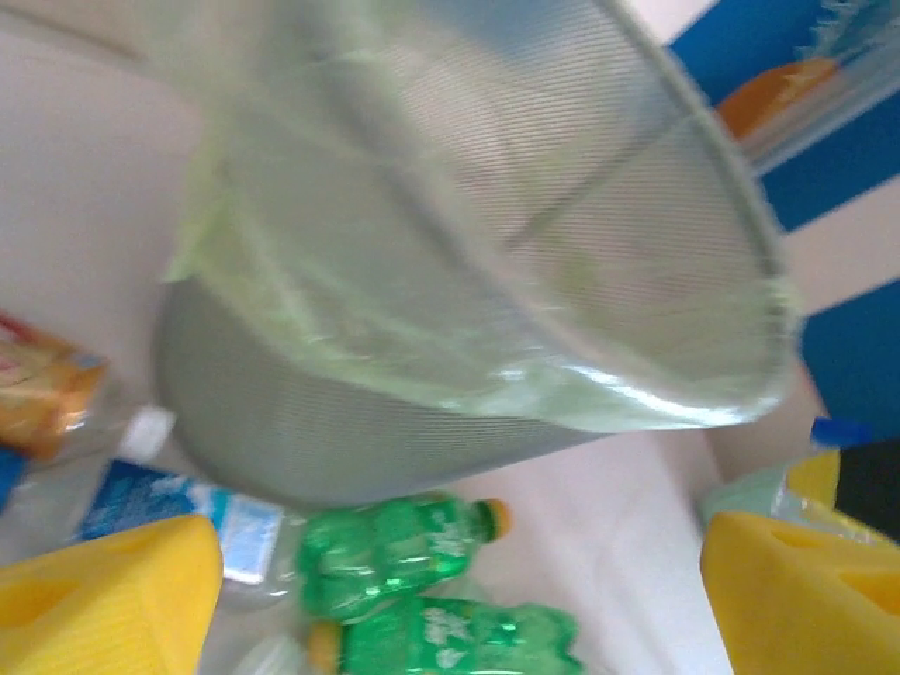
How far does the hand have to reach forward to get level with the orange-labelled bottle at pixel [42, 387]?
A) 0.092 meters
B) 0.152 meters
C) 0.055 meters
D) 0.252 meters
=> B
Please say if the orange-labelled bottle at pixel [42, 387] is on the left or right of the tool.
A) left
B) right
=> A
